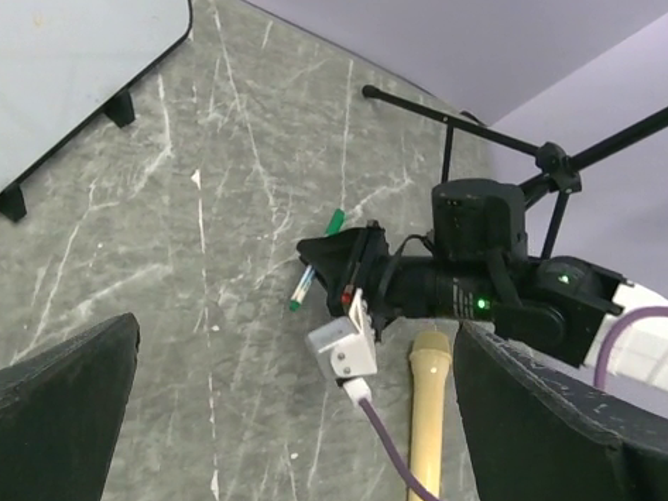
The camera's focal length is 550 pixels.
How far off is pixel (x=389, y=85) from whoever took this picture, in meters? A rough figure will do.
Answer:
around 0.91 meters
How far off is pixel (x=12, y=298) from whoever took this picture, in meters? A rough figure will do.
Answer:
around 0.41 meters
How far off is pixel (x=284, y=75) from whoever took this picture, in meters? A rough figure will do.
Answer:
around 0.74 meters
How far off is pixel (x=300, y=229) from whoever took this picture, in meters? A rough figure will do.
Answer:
around 0.64 meters
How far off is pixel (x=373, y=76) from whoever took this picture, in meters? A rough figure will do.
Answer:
around 0.88 meters
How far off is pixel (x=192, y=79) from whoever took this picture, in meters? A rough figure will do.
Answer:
around 0.63 meters
